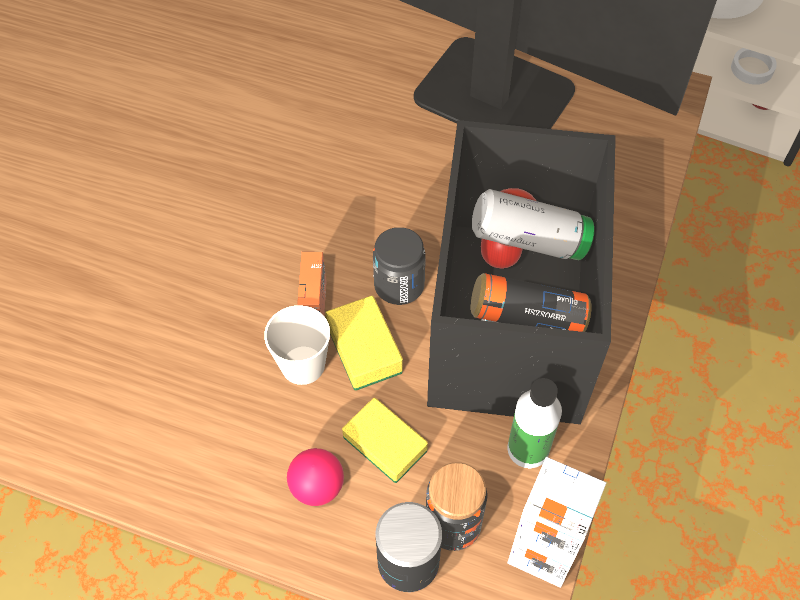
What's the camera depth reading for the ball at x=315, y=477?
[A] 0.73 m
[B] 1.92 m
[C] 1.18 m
C

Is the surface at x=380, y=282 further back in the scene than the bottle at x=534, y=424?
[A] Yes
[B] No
A

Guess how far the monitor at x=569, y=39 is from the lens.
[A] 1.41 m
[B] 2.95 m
A

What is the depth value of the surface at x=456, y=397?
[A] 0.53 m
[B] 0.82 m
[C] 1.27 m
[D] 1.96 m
C

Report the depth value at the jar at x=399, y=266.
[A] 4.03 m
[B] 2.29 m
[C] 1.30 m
C

